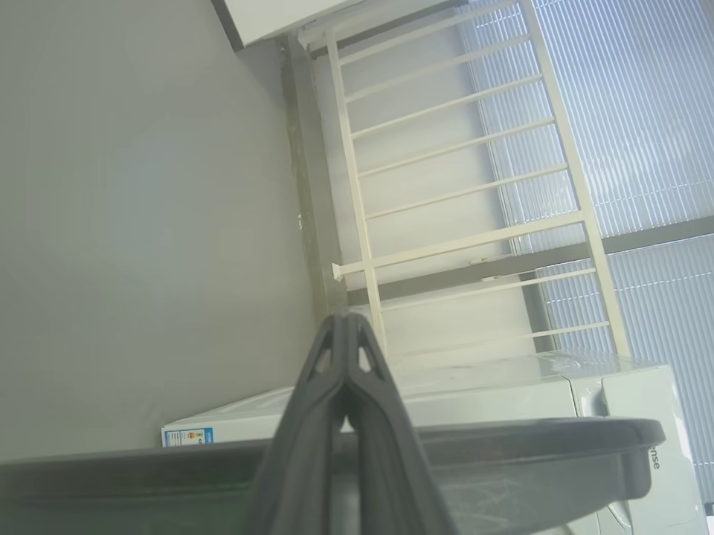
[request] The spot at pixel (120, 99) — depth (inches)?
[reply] Roughly 28.5in
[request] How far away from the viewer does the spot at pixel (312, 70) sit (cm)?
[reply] Roughly 156.4cm
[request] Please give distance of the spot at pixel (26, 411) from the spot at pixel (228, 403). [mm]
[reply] Roughly 394mm
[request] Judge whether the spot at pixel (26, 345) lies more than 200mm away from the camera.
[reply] Yep
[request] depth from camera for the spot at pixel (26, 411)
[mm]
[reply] Roughly 456mm
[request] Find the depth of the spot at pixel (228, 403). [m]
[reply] Roughly 0.804m
